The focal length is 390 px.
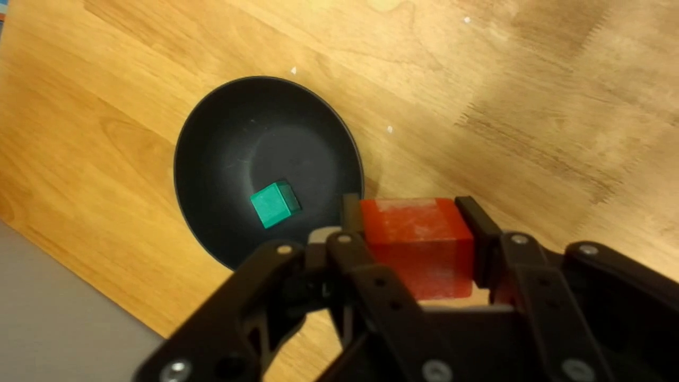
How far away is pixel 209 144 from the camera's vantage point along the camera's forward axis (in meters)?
0.357

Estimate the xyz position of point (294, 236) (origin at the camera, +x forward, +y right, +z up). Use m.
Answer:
(0.383, -0.046, -0.044)

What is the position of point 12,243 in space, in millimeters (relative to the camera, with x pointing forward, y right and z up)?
(485, -409, -64)

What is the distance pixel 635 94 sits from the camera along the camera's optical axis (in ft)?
0.967

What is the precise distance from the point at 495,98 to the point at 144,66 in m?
0.348

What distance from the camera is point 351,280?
3.81 inches

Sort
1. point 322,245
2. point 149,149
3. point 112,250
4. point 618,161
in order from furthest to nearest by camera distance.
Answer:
1. point 112,250
2. point 149,149
3. point 618,161
4. point 322,245

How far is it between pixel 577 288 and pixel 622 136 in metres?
0.250

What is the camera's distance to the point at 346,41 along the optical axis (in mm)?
346

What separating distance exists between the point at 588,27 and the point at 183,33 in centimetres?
35.7

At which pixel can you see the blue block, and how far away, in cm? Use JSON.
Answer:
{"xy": [273, 204], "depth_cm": 36.4}

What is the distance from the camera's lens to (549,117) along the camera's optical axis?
1.028 ft

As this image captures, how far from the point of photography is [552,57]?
305 millimetres

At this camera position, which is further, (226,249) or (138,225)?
(138,225)

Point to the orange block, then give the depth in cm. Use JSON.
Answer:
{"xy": [419, 249], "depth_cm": 13.9}

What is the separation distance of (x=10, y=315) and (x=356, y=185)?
0.384 m

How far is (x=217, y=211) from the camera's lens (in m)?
0.373

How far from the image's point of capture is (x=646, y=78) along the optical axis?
0.291m

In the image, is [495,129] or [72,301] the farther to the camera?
[72,301]
